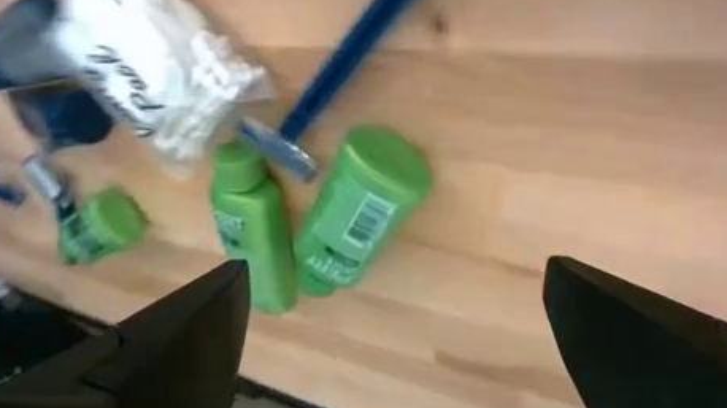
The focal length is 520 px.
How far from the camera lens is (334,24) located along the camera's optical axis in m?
0.190

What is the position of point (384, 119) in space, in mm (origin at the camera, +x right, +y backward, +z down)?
(8, -205, -33)

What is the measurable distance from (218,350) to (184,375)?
1.2cm

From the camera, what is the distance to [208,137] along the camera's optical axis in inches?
9.93

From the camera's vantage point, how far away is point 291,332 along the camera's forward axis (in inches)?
13.35

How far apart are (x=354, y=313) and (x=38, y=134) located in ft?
0.730

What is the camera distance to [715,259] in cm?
17.6

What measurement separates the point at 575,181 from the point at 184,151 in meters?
0.179

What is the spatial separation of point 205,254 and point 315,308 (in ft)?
0.265

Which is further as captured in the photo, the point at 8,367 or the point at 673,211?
the point at 8,367

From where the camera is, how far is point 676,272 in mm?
186

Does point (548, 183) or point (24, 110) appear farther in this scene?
point (24, 110)

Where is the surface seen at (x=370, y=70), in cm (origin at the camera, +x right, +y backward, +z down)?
(0.3, -19.5, -5.0)

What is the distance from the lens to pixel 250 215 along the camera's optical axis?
0.804 ft

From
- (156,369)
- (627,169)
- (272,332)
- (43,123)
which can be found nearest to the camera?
(156,369)

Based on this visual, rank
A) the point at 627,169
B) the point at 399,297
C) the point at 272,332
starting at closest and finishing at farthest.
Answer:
the point at 627,169
the point at 399,297
the point at 272,332

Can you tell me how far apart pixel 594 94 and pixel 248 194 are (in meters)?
0.153

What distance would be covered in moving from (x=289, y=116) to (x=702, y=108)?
14.9cm

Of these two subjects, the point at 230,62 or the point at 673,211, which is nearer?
the point at 673,211

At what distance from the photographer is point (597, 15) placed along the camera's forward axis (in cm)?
14.9

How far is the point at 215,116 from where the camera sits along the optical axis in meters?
0.232

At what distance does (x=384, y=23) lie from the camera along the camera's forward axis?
0.576 feet

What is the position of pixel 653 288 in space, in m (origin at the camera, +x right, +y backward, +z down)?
(0.109, -0.194, 0.032)
